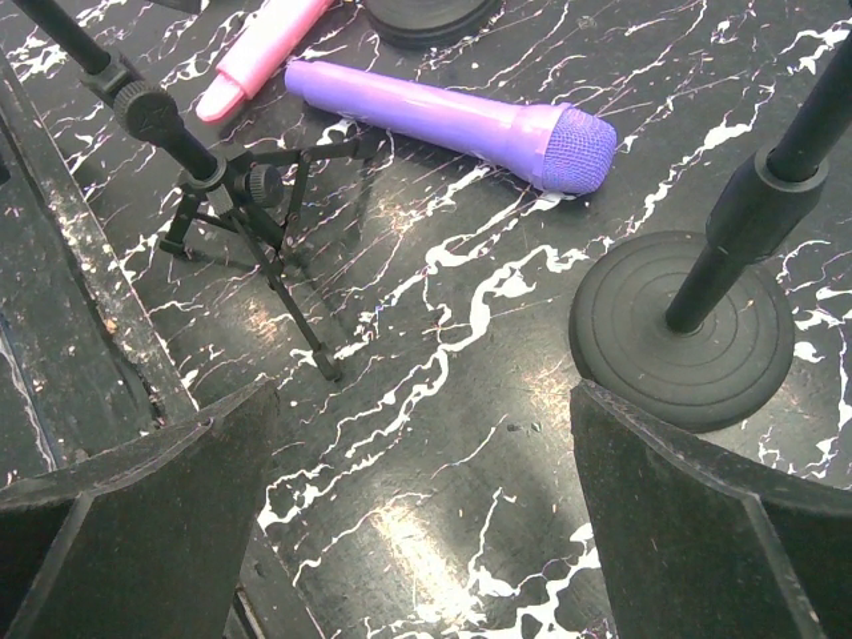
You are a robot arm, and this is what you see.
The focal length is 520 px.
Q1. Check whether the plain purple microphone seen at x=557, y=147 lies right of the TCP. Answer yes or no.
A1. yes

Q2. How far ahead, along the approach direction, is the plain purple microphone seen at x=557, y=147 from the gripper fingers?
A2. 17.4 cm

